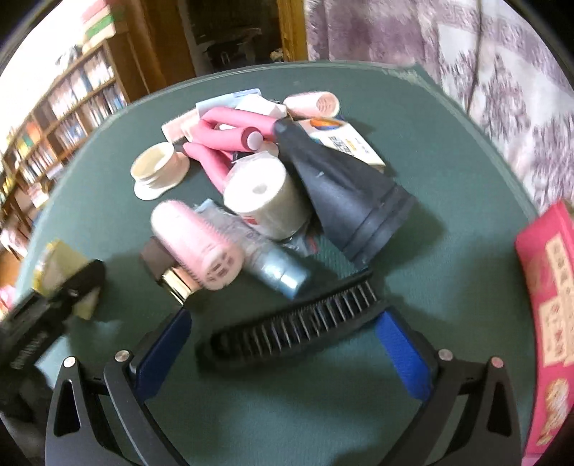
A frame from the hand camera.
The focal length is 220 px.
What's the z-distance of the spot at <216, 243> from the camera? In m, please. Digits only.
0.115
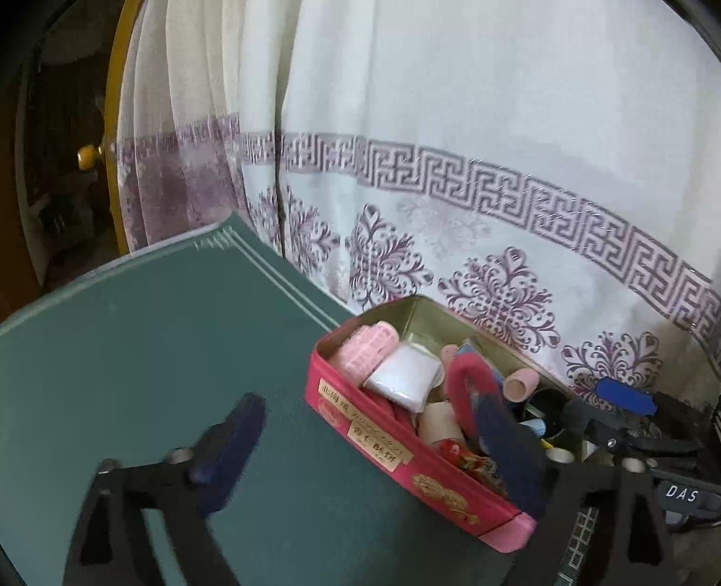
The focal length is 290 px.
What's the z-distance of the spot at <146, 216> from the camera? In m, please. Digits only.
0.490
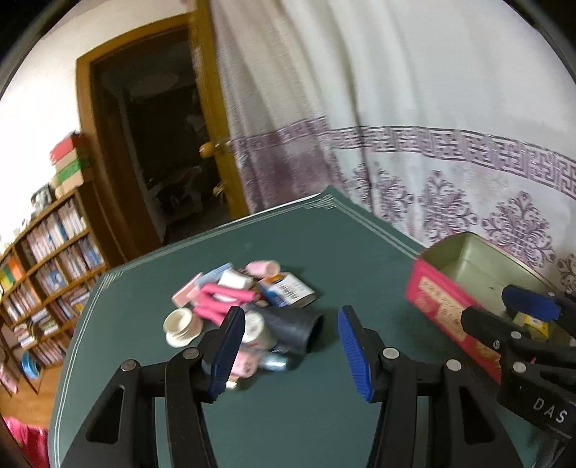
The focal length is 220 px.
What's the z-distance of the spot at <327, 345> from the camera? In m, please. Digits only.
0.249
